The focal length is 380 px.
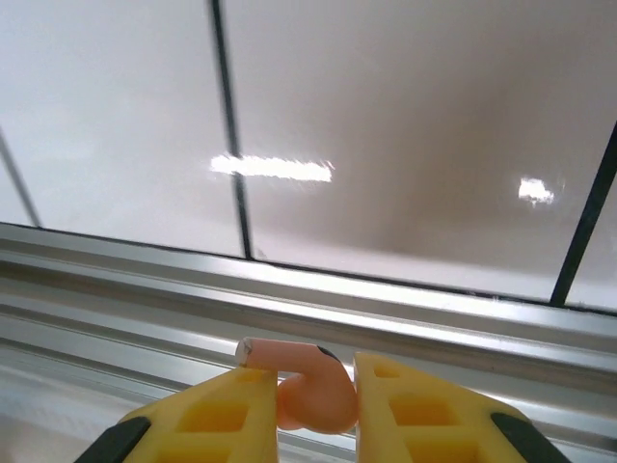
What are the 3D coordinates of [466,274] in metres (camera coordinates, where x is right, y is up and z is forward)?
(0.048, -0.012, 0.117)

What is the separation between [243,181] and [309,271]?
0.125 feet

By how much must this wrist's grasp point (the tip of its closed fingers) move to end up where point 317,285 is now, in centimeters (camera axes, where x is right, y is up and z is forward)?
(0.1, 1.7, 4.3)

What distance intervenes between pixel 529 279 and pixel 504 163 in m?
0.037

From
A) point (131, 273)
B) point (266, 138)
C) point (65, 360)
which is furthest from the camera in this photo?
point (65, 360)

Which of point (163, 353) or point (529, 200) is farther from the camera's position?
point (163, 353)

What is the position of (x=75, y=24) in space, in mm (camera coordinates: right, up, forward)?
(-69, 62, 112)

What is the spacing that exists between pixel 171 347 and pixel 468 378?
131 millimetres

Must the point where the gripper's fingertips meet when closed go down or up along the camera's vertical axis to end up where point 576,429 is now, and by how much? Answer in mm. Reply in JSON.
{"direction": "down", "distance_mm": 36}

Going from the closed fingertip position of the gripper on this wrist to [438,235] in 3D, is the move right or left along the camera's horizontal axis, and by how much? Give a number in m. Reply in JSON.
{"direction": "right", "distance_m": 0.036}

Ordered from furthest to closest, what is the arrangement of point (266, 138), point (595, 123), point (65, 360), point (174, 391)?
point (65, 360), point (174, 391), point (266, 138), point (595, 123)

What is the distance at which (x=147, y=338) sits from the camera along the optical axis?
0.181 metres

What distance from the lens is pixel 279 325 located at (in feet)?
0.535

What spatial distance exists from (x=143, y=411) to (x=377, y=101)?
87 mm

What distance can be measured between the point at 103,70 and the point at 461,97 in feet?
0.344

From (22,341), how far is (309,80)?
0.760ft

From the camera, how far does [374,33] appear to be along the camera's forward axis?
0.298 feet

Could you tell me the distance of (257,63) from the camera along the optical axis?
102 millimetres

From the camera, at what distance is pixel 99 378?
0.218 m

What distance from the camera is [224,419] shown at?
7.2 centimetres

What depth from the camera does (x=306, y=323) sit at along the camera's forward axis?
0.160 metres

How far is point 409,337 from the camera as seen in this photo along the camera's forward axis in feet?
0.486

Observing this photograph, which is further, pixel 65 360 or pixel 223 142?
pixel 65 360

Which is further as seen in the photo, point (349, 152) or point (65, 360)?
point (65, 360)

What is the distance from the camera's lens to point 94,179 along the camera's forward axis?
5.54 inches

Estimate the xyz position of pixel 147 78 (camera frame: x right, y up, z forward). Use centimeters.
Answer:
(-4.8, 4.7, 11.4)

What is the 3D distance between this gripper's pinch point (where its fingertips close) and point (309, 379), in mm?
5
